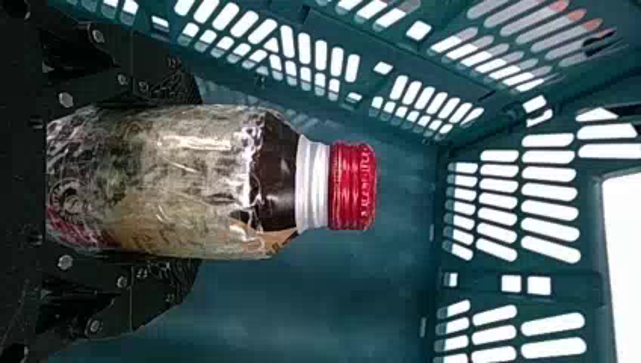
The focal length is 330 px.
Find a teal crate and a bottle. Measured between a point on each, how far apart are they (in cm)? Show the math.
Teal crate: at (486, 88), depth ≈ 25.6 cm
Bottle: at (194, 182), depth ≈ 12.8 cm
Gap across the image ≈ 19.4 cm
Depth gap = 25.6 − 12.8 = 12.8 cm
Straight-line distance = √(gap across the image² + depth gap²) = √(19.4² + 12.8²) = 23.2 cm
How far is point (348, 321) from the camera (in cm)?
29.6
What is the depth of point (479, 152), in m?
0.309
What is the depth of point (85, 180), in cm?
13.8
